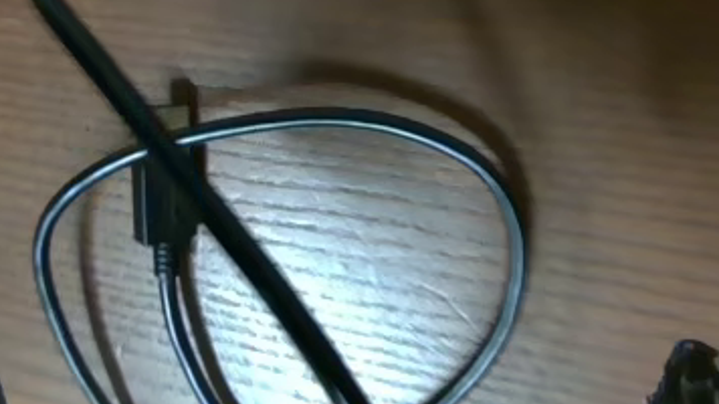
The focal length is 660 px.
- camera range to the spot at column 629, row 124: 144mm
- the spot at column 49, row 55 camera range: 159mm
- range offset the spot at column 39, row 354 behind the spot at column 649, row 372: 25mm
